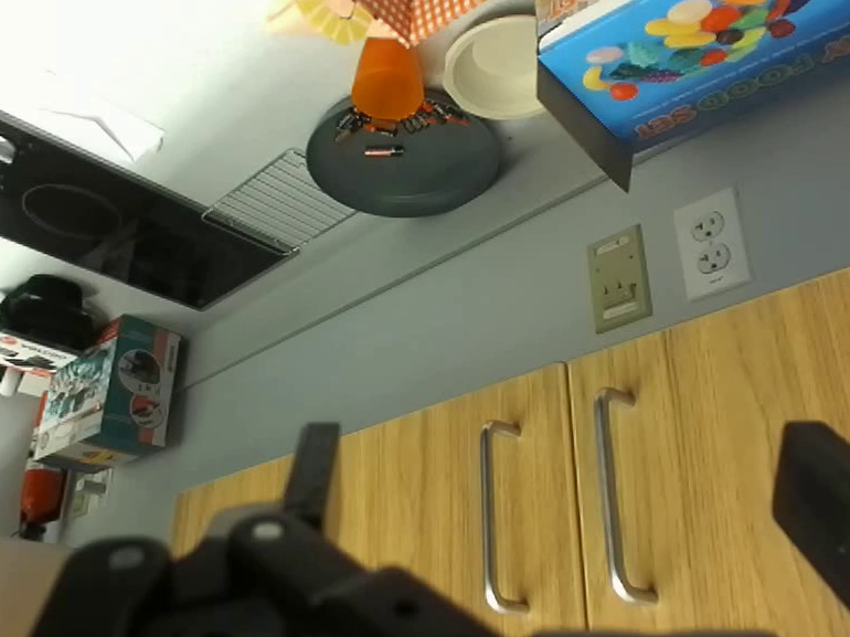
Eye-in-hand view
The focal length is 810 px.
What's the grasp width for the white outlet at column 708, row 220? Reply in plain English.
Answer:
The width across the white outlet at column 708, row 220 works out to 65 mm.
distance from camera to the white outlet at column 708, row 220? Reply in plain English.
Answer:
The image puts the white outlet at column 708, row 220 at a depth of 856 mm.
